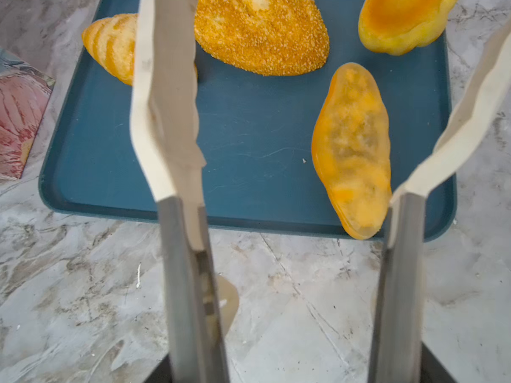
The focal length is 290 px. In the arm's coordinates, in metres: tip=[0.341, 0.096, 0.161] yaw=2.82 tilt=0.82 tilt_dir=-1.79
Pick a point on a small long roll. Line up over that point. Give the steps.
Small long roll: at (352, 149)
Spot straight below the gripper: (316, 303)
Error right in the image ≈ 0.033 m
Error up in the image ≈ 0.104 m
Image right, in the arm's axes = (cos(yaw), sin(yaw)) = (cos(2.82), sin(2.82)) = (-0.949, 0.316)
Image up, in the arm's axes = (-sin(yaw), cos(yaw)) = (-0.316, -0.949)
Move = error right · image right + error up · image up = 0.033 · (-0.949, 0.316) + 0.104 · (-0.316, -0.949) = (-0.064, -0.088) m
New position = tip + move = (0.341, 0.096) + (-0.064, -0.088) = (0.277, 0.008) m
Distance to move = √((-0.064)² + (-0.088)²) = 0.109 m
Lined up before moving (within 0.02 m)? 0.109 ≥ 0.02, so no
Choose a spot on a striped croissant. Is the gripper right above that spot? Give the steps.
Striped croissant: at (109, 45)
Spot straight below the gripper: (316, 303)
Error right in the image ≈ -0.181 m
Error up in the image ≈ 0.207 m
Image right, in the arm's axes = (cos(yaw), sin(yaw)) = (cos(2.82), sin(2.82)) = (-0.949, 0.316)
Image up, in the arm's axes = (-sin(yaw), cos(yaw)) = (-0.316, -0.949)
Move = error right · image right + error up · image up = -0.181 · (-0.949, 0.316) + 0.207 · (-0.316, -0.949) = (0.106, -0.254) m
New position = tip + move = (0.341, 0.096) + (0.106, -0.254) = (0.447, -0.158) m
Distance to move = √(0.106² + (-0.254)²) = 0.275 m
Lined up (within 0.02 m)? 0.275 ≥ 0.02, so no
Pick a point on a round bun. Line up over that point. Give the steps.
Round bun: at (409, 1)
Spot straight below the gripper: (316, 303)
Error right in the image ≈ 0.089 m
Error up in the image ≈ 0.225 m
Image right, in the arm's axes = (cos(yaw), sin(yaw)) = (cos(2.82), sin(2.82)) = (-0.949, 0.316)
Image up, in the arm's axes = (-sin(yaw), cos(yaw)) = (-0.316, -0.949)
Move = error right · image right + error up · image up = 0.089 · (-0.949, 0.316) + 0.225 · (-0.316, -0.949) = (-0.156, -0.185) m
New position = tip + move = (0.341, 0.096) + (-0.156, -0.185) = (0.185, -0.089) m
Distance to move = √((-0.156)² + (-0.185)²) = 0.242 m
Lined up before moving (within 0.02 m)? 0.242 ≥ 0.02, so no
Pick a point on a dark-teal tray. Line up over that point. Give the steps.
Dark-teal tray: at (259, 166)
Spot straight below the gripper: (316, 303)
Error right in the image ≈ -0.049 m
Error up in the image ≈ 0.109 m
Image right, in the arm's axes = (cos(yaw), sin(yaw)) = (cos(2.82), sin(2.82)) = (-0.949, 0.316)
Image up, in the arm's axes = (-sin(yaw), cos(yaw)) = (-0.316, -0.949)
Move = error right · image right + error up · image up = -0.049 · (-0.949, 0.316) + 0.109 · (-0.316, -0.949) = (0.012, -0.119) m
New position = tip + move = (0.341, 0.096) + (0.012, -0.119) = (0.353, -0.023) m
Distance to move = √(0.012² + (-0.119)²) = 0.120 m
Lined up before moving (within 0.02 m)? 0.120 ≥ 0.02, so no
